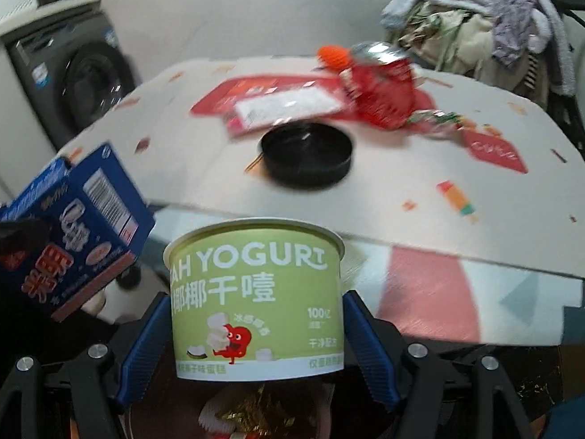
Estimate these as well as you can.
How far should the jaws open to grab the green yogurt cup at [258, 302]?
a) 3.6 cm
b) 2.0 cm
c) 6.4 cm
c)
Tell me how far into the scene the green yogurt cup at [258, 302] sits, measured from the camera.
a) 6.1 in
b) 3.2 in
b)
